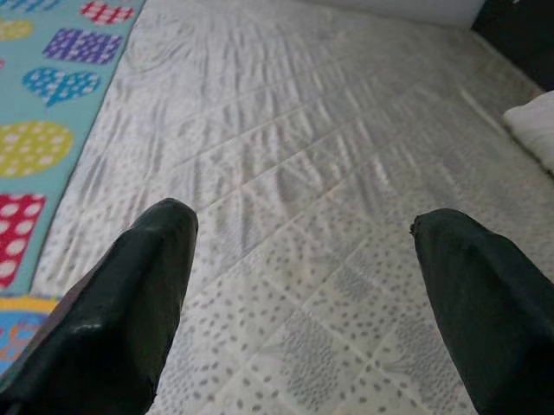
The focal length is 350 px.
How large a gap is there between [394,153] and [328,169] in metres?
0.175

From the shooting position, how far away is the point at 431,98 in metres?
0.942

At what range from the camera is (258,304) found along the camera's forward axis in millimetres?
436

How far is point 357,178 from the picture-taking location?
0.640m

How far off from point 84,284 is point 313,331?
39.9 cm

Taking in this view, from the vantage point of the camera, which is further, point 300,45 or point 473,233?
point 300,45

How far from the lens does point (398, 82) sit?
966 mm

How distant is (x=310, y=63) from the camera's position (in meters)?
0.926

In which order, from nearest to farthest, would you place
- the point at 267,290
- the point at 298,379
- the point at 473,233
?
1. the point at 473,233
2. the point at 298,379
3. the point at 267,290

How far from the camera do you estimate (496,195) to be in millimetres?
704

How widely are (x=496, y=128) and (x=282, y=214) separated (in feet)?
2.317

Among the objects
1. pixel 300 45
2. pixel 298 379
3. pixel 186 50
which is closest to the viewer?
pixel 298 379

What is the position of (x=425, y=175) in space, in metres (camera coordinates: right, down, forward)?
(0.291, -0.060, 0.694)

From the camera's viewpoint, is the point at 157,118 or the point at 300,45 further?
the point at 300,45

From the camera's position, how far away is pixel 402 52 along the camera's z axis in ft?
3.698

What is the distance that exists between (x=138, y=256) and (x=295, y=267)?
1.399 feet

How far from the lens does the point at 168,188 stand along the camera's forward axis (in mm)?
535

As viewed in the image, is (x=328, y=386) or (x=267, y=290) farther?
(x=267, y=290)

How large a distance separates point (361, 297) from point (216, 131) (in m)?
0.390

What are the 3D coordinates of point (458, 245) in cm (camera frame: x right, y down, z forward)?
(4.1, 0.9, 8.0)

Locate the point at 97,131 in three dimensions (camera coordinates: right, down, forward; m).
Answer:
(-0.308, -0.126, 0.589)

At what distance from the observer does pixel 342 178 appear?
632 millimetres

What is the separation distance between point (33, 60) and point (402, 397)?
86.2cm
